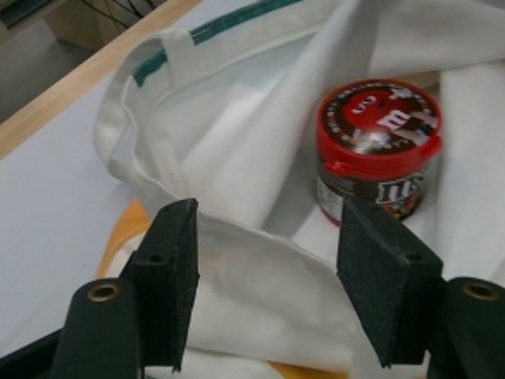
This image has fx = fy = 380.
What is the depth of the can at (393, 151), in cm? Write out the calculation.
Actual size ≈ 5.9 cm
Edges: (317, 151), (436, 151)
Apparent size = 436 - 317 = 119 px
Depth = focal length · actual size / apparent size = 380 · 5.9 / 119 = 18.8 cm
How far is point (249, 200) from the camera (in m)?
0.210
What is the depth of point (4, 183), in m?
0.345
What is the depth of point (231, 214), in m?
0.208
